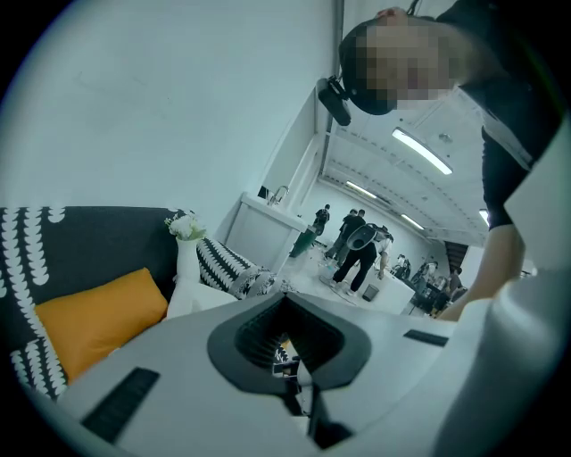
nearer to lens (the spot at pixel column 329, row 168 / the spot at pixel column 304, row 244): spot at pixel column 304, row 244
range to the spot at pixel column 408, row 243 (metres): 3.7
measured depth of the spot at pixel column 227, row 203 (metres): 0.8
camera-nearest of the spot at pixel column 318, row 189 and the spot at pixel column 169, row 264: spot at pixel column 169, row 264
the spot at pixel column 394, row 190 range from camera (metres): 3.2
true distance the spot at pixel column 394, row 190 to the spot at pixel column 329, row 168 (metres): 2.0
